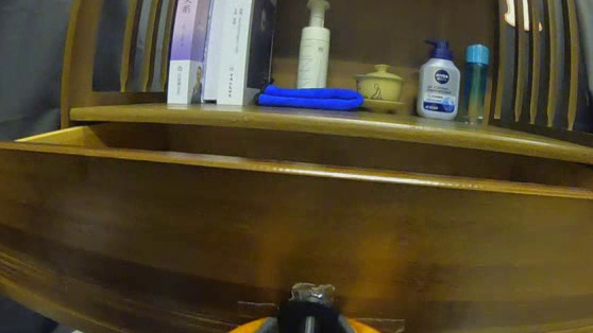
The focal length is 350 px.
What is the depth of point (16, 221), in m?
0.160
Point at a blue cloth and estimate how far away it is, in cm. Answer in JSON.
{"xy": [327, 98], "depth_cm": 43.9}
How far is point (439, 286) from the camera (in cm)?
15.2
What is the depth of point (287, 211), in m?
0.145
